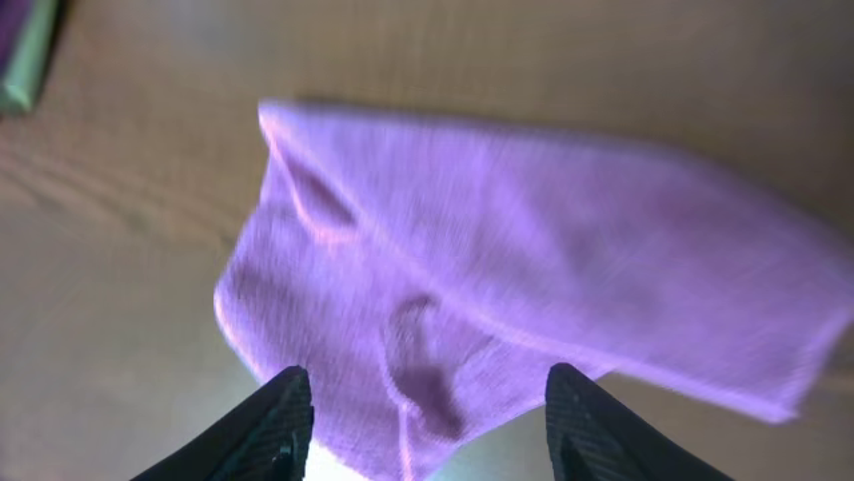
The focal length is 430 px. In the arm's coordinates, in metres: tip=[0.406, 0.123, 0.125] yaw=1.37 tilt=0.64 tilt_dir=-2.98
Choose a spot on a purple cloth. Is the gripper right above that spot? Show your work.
Purple cloth: at (467, 253)
Spot straight below the gripper: (489, 349)
Error right in the image: about -0.010 m
Error up in the image: about 0.049 m
Image right, in the arm's axes = (cos(yaw), sin(yaw)) = (cos(1.37), sin(1.37)) = (0.199, 0.980)
Image up, in the arm's axes = (-sin(yaw), cos(yaw)) = (-0.980, 0.199)
Move = error right * image right + error up * image up = -0.010 * (0.199, 0.980) + 0.049 * (-0.980, 0.199) = (-0.050, 0.000) m
Goal = tip + move = (0.406, 0.123) + (-0.050, 0.000) = (0.356, 0.123) m
Length of the move = sqrt((-0.050)^2 + 0.000^2) = 0.050 m
Lined up (within 0.02 m)? 0.050 >= 0.02, so no
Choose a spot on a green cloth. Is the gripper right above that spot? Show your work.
Green cloth: at (24, 67)
Spot straight below the gripper: (489, 349)
Error right in the image: about -0.341 m
Error up in the image: about 0.196 m
Image right, in the arm's axes = (cos(yaw), sin(yaw)) = (cos(1.37), sin(1.37)) = (0.199, 0.980)
Image up, in the arm's axes = (-sin(yaw), cos(yaw)) = (-0.980, 0.199)
Move = error right * image right + error up * image up = -0.341 * (0.199, 0.980) + 0.196 * (-0.980, 0.199) = (-0.260, -0.295) m
Goal = tip + move = (0.406, 0.123) + (-0.260, -0.295) = (0.146, -0.172) m
Length of the move = sqrt((-0.260)^2 + (-0.295)^2) = 0.393 m
Lined up (within 0.02 m)? 0.393 >= 0.02, so no
